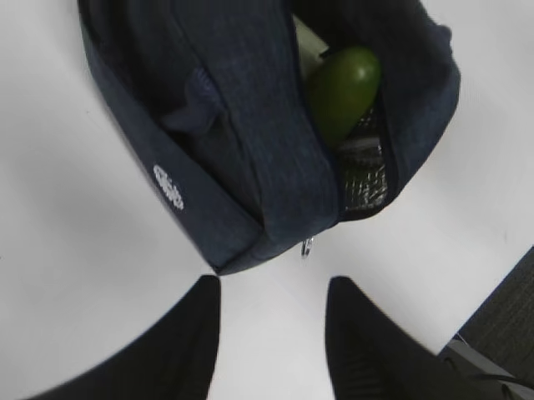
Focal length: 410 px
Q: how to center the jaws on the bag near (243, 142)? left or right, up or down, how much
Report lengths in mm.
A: Left 12 mm, up 37 mm
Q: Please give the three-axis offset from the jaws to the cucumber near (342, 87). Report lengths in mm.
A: Right 34 mm, up 48 mm, forward 110 mm
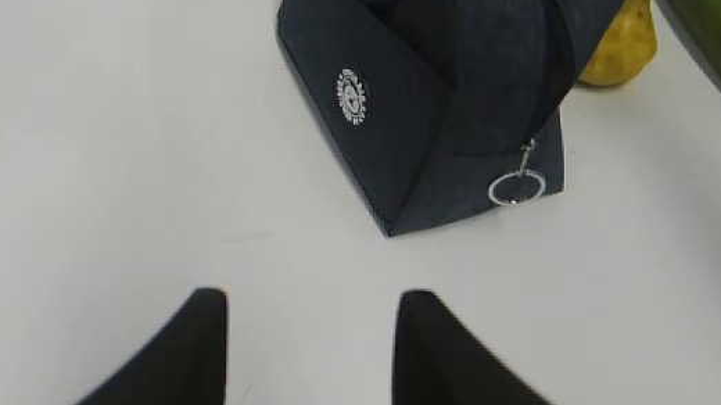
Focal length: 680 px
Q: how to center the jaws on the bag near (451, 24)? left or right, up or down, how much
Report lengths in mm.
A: Right 58 mm, up 20 mm
